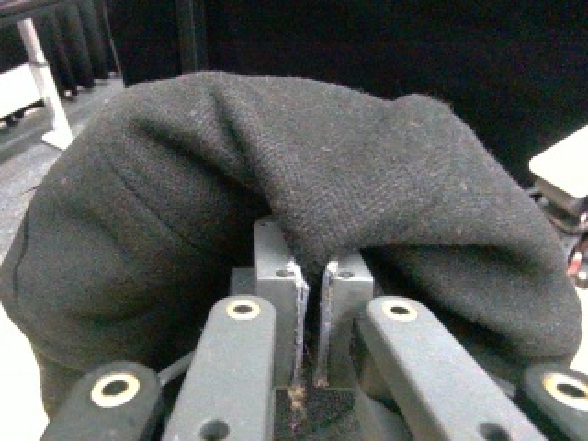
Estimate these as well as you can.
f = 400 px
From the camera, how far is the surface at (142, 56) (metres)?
1.641

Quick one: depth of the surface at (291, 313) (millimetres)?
81

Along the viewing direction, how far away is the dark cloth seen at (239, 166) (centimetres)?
8.5

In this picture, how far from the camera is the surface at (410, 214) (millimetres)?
81

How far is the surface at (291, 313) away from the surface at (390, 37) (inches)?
55.2

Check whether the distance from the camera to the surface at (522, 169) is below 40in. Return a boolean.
False

